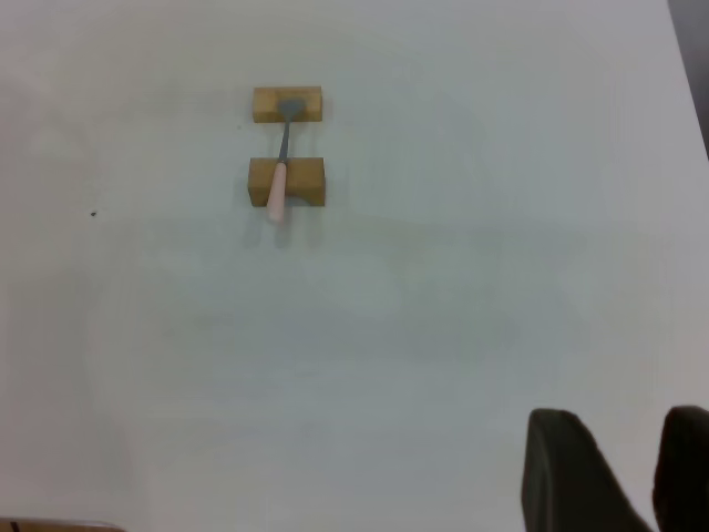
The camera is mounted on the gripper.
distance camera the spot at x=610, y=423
About 46.4 cm.
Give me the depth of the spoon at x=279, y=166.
About 53.6 cm.
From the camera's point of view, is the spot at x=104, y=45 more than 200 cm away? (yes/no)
No.
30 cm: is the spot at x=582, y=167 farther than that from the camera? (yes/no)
Yes.
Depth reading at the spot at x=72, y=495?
About 44.8 cm.
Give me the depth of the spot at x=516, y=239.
About 53.5 cm.
